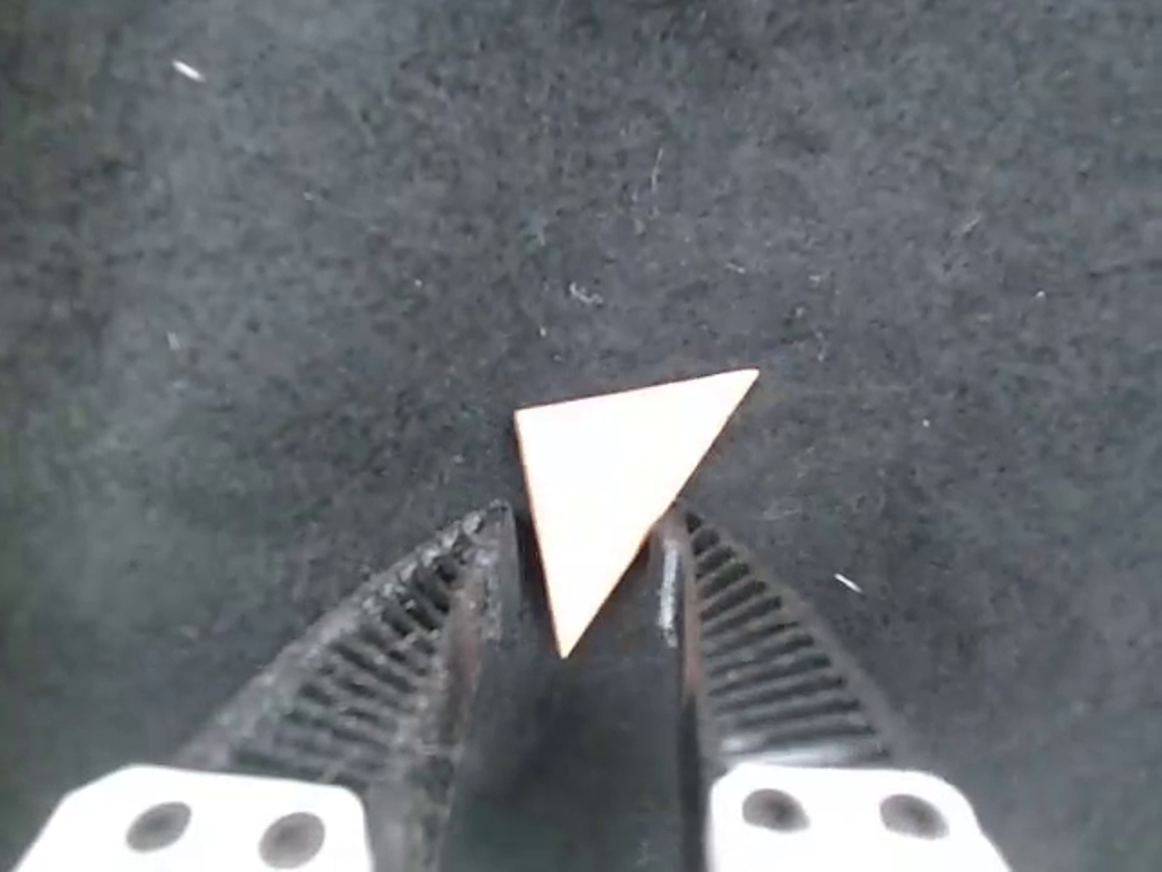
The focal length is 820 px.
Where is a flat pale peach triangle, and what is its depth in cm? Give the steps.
Location: (607, 464)
Opposite edges: (514, 413), (662, 514)
Size in pixels = √((662 - 514)² + (514 - 413)²) = 179 px
True size ≈ 2.6 cm
Depth = focal length × true size / size in pixels = 820 × 2.6 / 179 = 11.9 cm
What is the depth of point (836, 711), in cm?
8.9
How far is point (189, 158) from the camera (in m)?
0.106
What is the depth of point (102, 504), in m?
0.111
